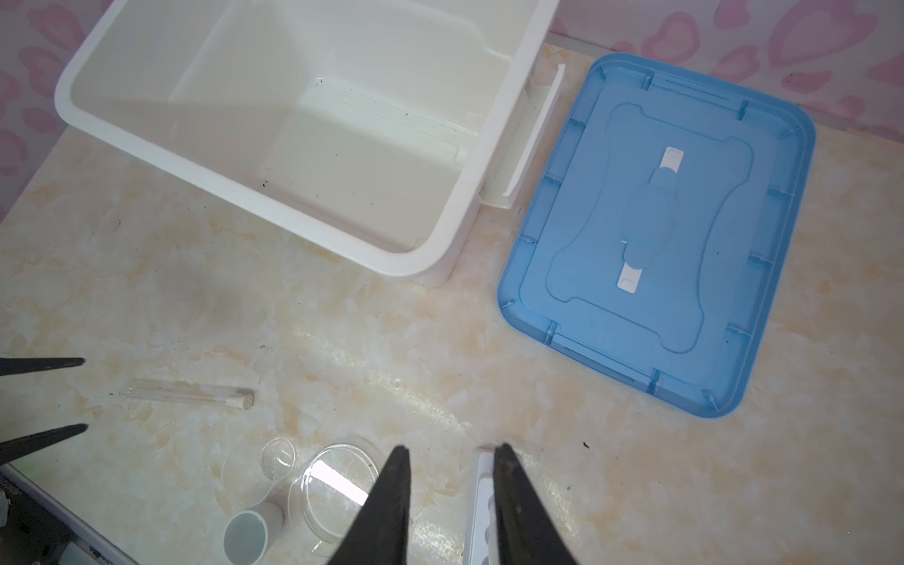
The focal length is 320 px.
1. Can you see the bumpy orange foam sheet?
No.
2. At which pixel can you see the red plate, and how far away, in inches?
The camera can't see the red plate from here.
